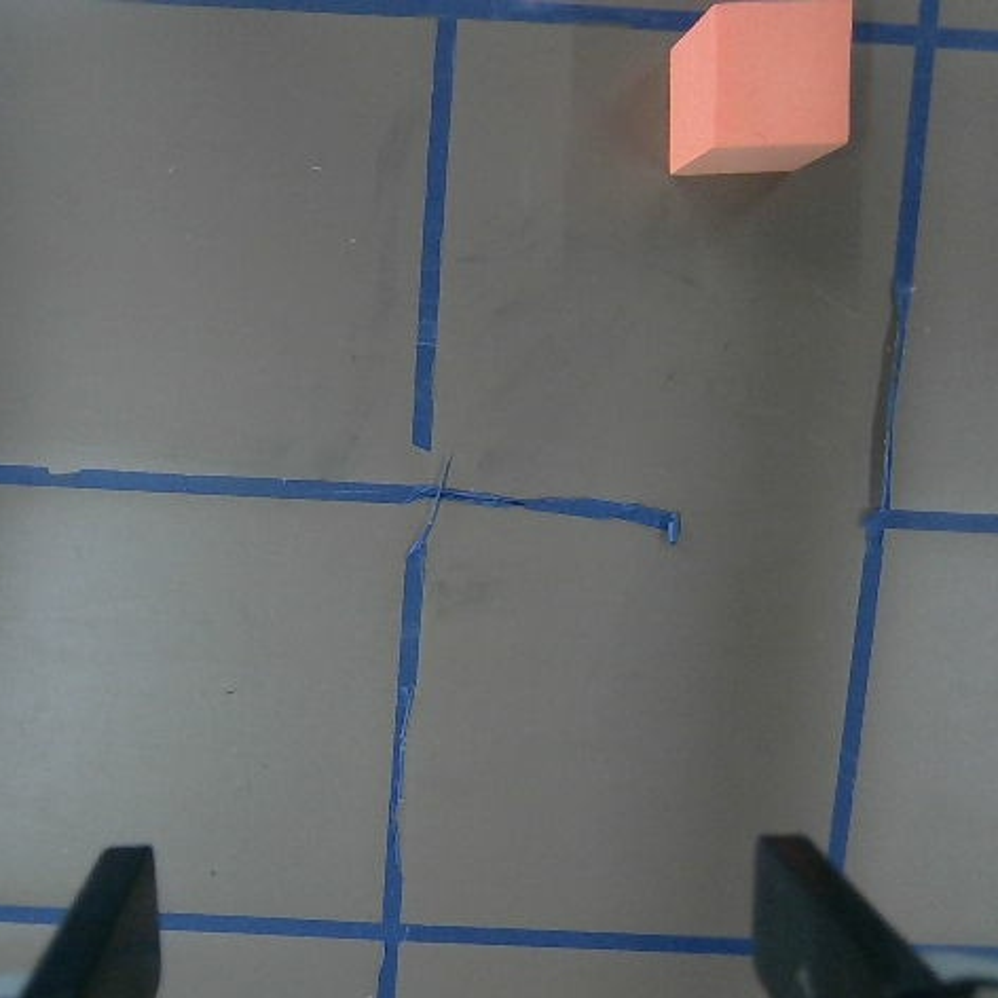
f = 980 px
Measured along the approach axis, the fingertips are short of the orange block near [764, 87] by 0.288 m.
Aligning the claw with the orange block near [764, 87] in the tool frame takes 0.153 m to the right and 0.212 m up.
